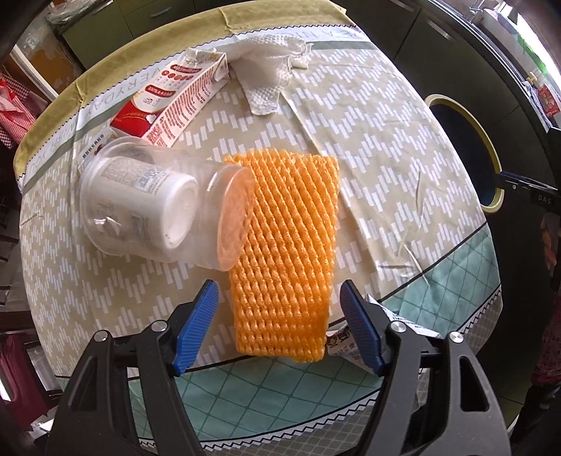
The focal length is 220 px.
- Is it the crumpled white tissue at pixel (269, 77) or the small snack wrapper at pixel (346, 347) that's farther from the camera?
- The crumpled white tissue
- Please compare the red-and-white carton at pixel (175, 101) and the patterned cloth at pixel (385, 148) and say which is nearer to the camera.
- The red-and-white carton
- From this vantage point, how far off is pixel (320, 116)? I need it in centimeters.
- 17.4 cm
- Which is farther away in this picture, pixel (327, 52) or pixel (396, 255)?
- Pixel (327, 52)
